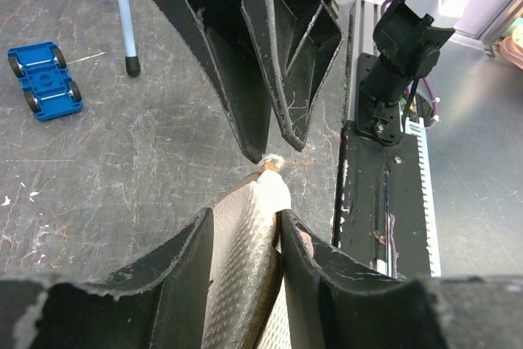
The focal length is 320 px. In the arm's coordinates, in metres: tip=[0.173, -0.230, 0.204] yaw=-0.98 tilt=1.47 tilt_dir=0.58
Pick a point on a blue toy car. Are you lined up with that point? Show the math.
Blue toy car: pixel (45, 70)
Going straight down, the gripper lands at: (246, 216)
Error right in the image ≈ -0.234 m
Error up in the image ≈ 0.260 m
Image right, in the arm's axes = (cos(yaw), sin(yaw)) = (cos(-0.98), sin(-0.98)) = (0.557, -0.830)
Image up, in the arm's axes = (-sin(yaw), cos(yaw)) = (0.830, 0.557)
Move = error right × image right + error up × image up = -0.234 × (0.557, -0.830) + 0.260 × (0.830, 0.557) = (0.085, 0.339) m
Goal = tip + move = (0.173, -0.230) + (0.085, 0.339) = (0.258, 0.109) m
Length of the move = √(0.085² + 0.339²) = 0.349 m
Lined up (within 0.02 m)? 0.349 ≥ 0.02, so no
